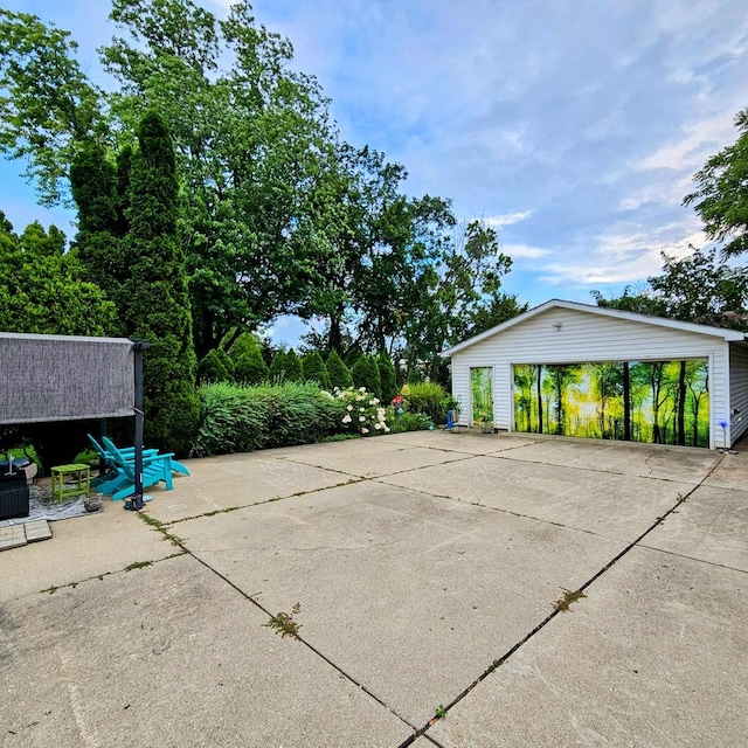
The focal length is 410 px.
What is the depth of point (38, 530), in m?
3.766
